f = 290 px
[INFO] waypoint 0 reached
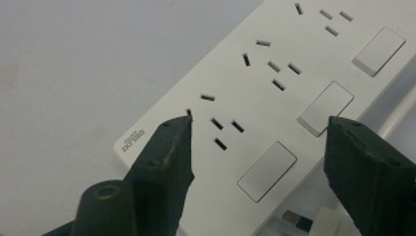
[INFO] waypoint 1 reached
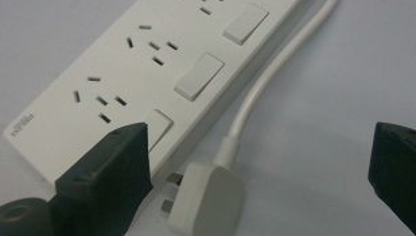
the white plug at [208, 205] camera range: 5.2 inches
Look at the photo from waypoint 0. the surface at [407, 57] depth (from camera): 5.7 inches
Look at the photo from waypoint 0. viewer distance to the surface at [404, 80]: 6.4 inches
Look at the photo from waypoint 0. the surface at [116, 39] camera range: 8.4 inches
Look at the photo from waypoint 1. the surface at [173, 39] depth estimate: 7.0 inches
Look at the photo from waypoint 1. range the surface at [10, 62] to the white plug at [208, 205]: 7.2 inches
